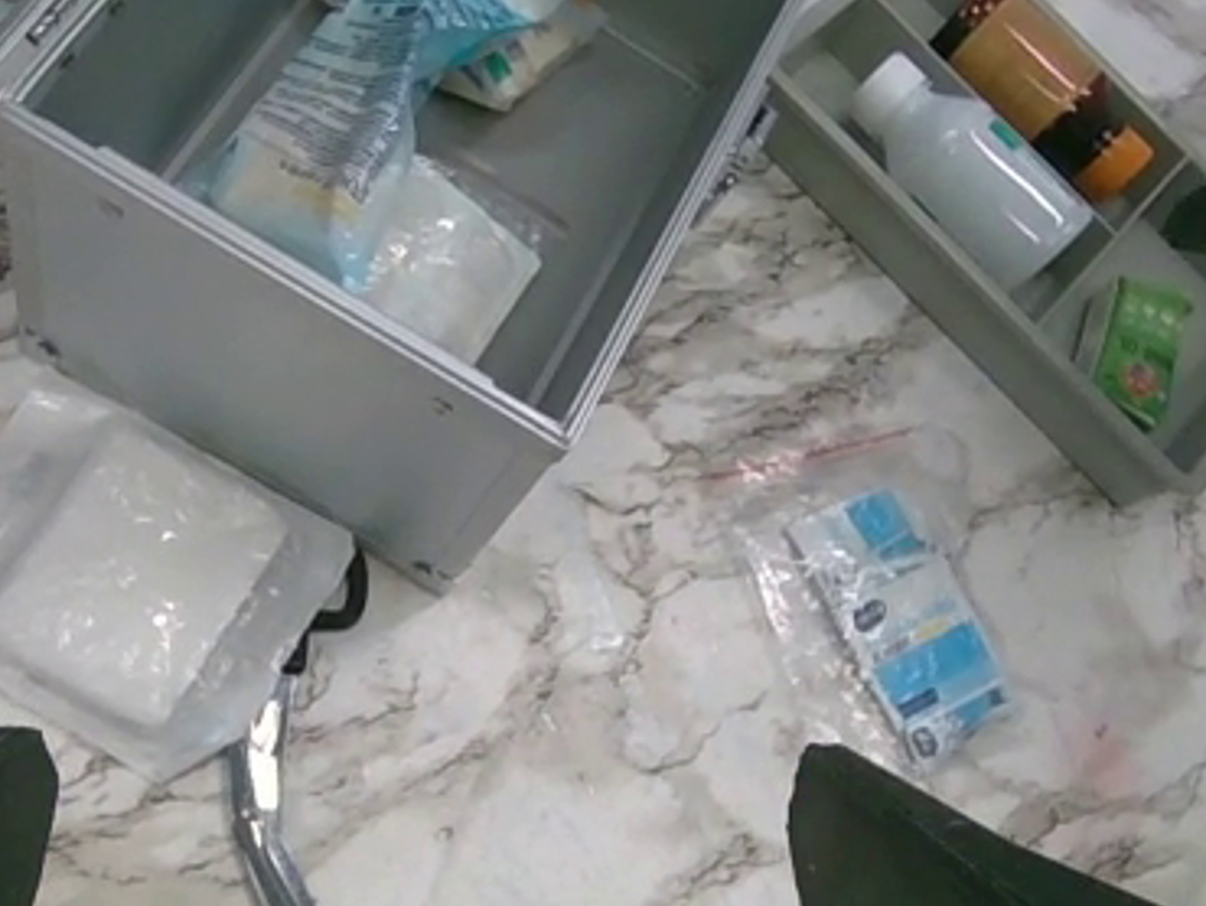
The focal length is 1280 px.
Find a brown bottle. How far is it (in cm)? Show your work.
Pixel: (999, 43)
Opposite edges: (961, 6), (1138, 174)
Apparent size = √((1138 - 961)² + (174 - 6)²) = 244 px
Real size ≈ 10.0 cm
Depth = focal length × real size / apparent size = 1280 × 10.0 / 244 = 52.5 cm
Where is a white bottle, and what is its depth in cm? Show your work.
Pixel: (963, 161)
Opposite edges: (873, 74), (1055, 257)
Apparent size = √((1055 - 873)² + (257 - 74)²) = 258 px
Real size ≈ 9.9 cm
Depth = focal length × real size / apparent size = 1280 × 9.9 / 258 = 49.1 cm
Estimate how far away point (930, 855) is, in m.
0.104
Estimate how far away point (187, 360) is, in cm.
35.7
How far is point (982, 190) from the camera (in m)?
0.482
